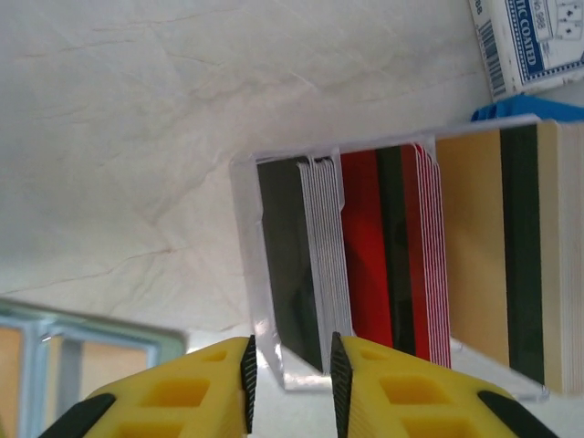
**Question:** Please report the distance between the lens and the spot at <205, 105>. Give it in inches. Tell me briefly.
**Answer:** Seen from the camera, the spot at <205, 105> lies at a depth of 7.2 in.

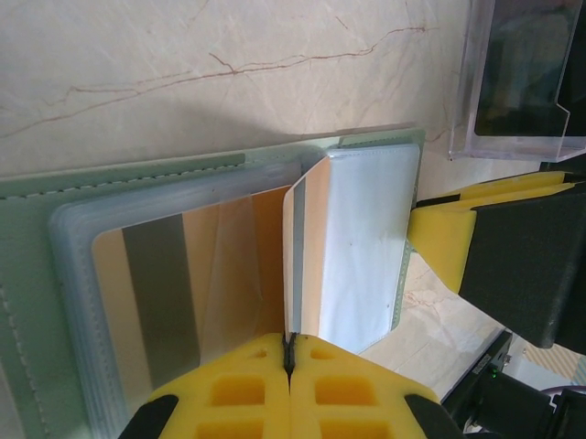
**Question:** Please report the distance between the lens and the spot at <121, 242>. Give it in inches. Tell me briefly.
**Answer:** Seen from the camera, the spot at <121, 242> lies at a depth of 3.1 in.

